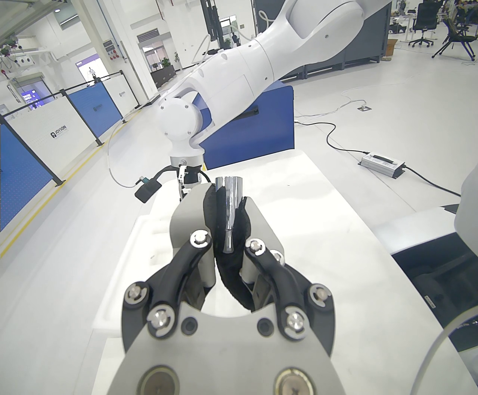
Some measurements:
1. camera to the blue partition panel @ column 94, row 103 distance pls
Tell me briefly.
3838 mm.
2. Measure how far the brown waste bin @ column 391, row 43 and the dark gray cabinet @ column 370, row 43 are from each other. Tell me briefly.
Estimated: 861 mm.
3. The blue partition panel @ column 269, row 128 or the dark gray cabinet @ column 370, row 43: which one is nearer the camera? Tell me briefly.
Looks like the blue partition panel.
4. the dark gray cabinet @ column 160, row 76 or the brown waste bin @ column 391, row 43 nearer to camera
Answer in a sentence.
The brown waste bin is the nearer one.
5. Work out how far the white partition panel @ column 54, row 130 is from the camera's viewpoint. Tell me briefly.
Roughly 2834 mm from the viewpoint.
